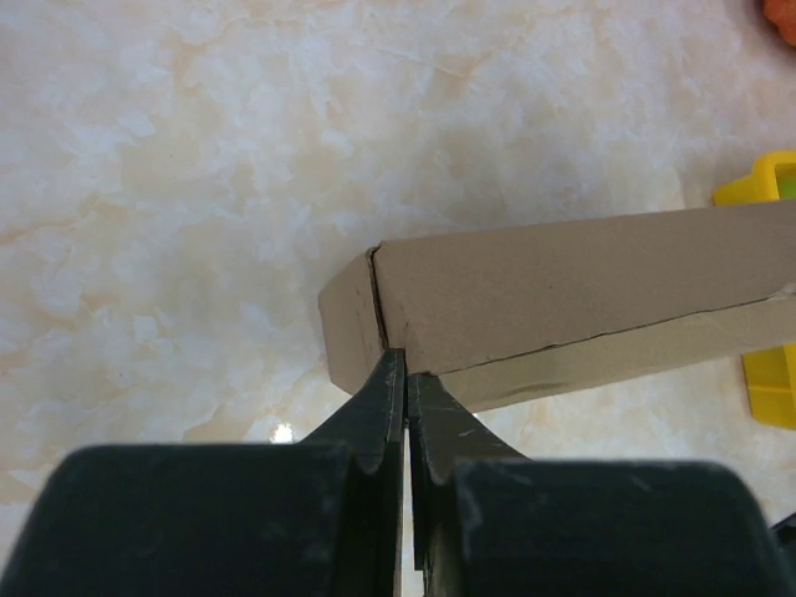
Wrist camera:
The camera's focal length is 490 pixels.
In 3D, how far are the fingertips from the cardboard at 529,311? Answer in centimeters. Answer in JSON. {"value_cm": 4.2}
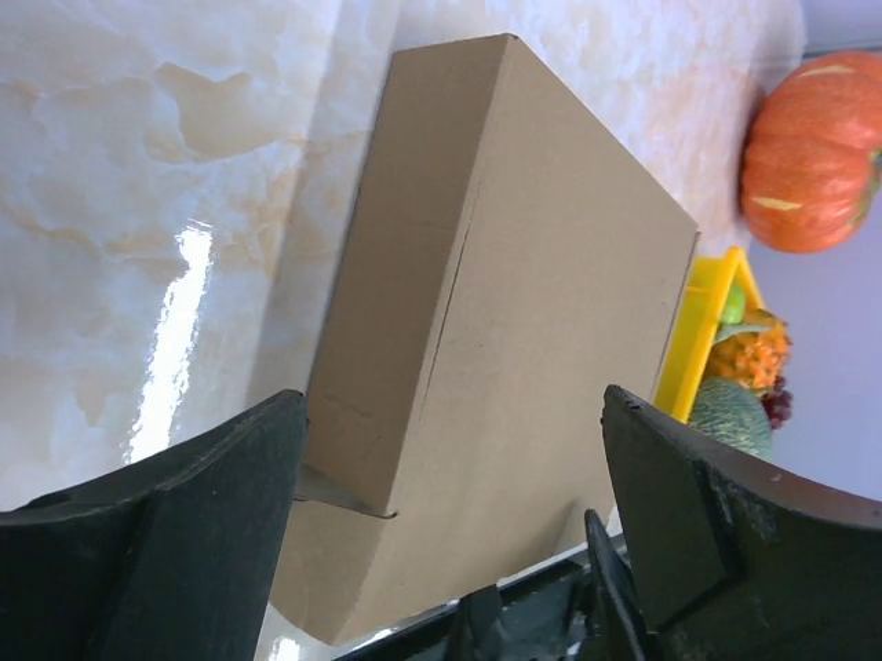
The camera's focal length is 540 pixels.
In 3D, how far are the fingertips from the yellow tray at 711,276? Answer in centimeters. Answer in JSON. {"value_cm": 43.5}
